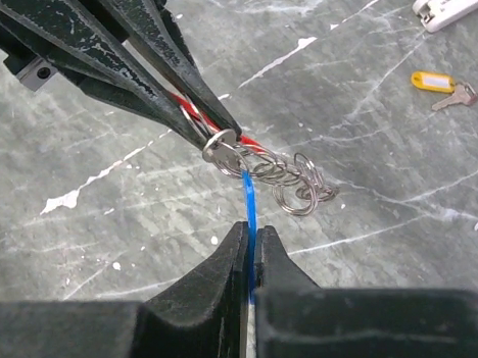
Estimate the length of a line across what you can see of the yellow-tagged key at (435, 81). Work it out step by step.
Actual span ≈ 4.6 cm
Edges: (412, 78), (454, 85)
Span in pixels = sqrt((454 - 412)^2 + (85 - 78)^2) = 43 px
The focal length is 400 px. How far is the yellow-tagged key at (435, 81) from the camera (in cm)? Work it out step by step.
Distance = focal length * actual span / span in pixels = 400 * 4.6 / 43 = 42.8 cm
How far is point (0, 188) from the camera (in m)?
0.384
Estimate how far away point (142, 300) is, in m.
0.375
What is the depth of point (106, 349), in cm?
3.2
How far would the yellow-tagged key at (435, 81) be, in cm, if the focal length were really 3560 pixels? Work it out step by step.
Distance = focal length * actual span / span in pixels = 3560 * 4.6 / 43 = 380.8 cm
